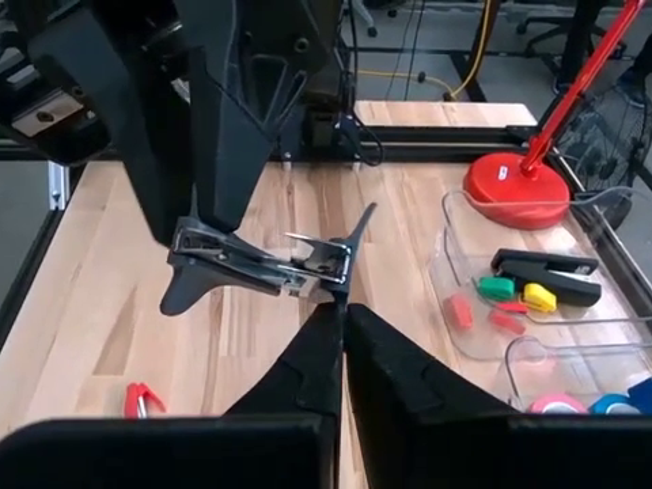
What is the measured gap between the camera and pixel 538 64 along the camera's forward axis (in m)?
2.973

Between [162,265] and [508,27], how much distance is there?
3.518 m

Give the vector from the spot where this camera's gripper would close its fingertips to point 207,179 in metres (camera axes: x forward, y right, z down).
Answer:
(0.009, -0.038, -0.036)

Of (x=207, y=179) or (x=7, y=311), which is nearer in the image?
(x=207, y=179)

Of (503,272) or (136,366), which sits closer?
(136,366)

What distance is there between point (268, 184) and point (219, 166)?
0.554m

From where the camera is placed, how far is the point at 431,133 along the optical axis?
76.9 cm

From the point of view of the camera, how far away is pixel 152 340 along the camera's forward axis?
0.473m

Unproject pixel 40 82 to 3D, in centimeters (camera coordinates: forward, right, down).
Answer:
(16.3, -11.1, -6.3)

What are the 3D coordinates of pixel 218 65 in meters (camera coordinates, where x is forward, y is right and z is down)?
(0.124, -0.031, -0.051)

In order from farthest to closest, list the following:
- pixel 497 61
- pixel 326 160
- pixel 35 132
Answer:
pixel 497 61 → pixel 326 160 → pixel 35 132

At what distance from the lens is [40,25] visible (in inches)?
5.85

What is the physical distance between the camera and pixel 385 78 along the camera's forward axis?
2.779m

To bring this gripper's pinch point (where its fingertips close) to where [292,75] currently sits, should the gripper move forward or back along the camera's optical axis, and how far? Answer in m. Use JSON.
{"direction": "forward", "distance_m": 0.050}

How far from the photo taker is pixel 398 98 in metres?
2.615

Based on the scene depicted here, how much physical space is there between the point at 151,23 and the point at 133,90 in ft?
0.115

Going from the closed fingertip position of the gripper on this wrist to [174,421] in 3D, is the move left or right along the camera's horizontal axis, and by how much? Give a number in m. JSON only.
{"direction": "left", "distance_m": 0.017}

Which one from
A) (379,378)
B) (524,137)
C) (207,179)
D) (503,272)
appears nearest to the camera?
(379,378)

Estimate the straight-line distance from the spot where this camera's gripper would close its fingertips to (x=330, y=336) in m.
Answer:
0.025

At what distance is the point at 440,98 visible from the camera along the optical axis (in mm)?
2630

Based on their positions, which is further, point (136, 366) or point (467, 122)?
point (467, 122)

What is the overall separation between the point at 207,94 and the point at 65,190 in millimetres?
590

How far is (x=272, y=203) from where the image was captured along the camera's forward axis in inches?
25.16

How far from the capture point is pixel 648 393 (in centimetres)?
43.0

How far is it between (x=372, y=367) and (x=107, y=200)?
25.06 inches

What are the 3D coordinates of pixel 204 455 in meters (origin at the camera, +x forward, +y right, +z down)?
(0.035, -0.010, 0.017)

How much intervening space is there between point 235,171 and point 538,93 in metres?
3.039
